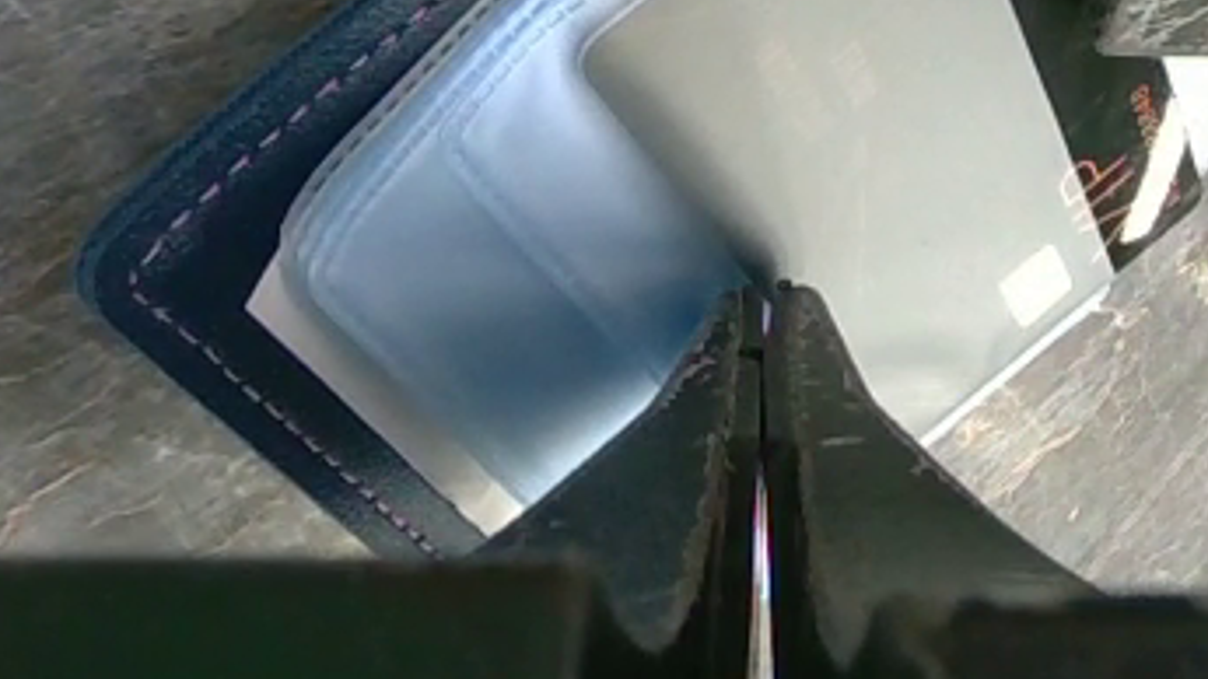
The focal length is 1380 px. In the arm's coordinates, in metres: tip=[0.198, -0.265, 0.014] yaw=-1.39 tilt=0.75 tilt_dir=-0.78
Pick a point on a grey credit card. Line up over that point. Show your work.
Grey credit card: at (824, 78)
Going straight down, the gripper lands at: (716, 290)
Gap right in the picture ≈ 0.005 m
Gap up in the picture ≈ 0.029 m
Picture right, in the arm's axes = (cos(yaw), sin(yaw)) = (cos(-1.39), sin(-1.39)) = (0.180, -0.984)
Picture up, in the arm's axes = (-sin(yaw), cos(yaw)) = (0.984, 0.180)
Move = gap right × picture right + gap up × picture up = 0.005 × (0.180, -0.984) + 0.029 × (0.984, 0.180) = (0.029, 0.000) m
Goal = tip + move = (0.198, -0.265) + (0.029, 0.000) = (0.227, -0.265) m
Length of the move = √(0.029² + 0.000²) = 0.029 m
Lined up to begin with (within 0.02 m)? 0.029 ≥ 0.02, so no
